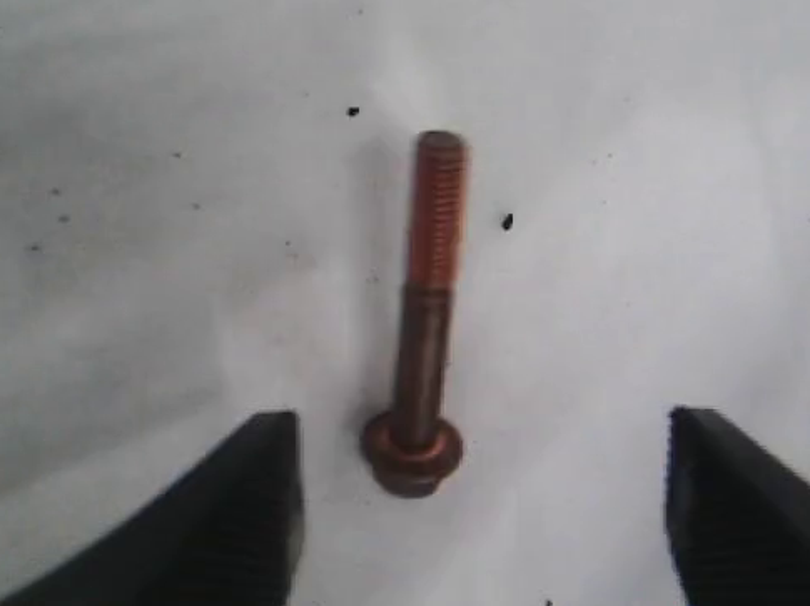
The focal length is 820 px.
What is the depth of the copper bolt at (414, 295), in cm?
18.5
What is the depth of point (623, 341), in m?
0.247
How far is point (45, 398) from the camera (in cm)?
13.1
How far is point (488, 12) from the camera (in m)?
0.191
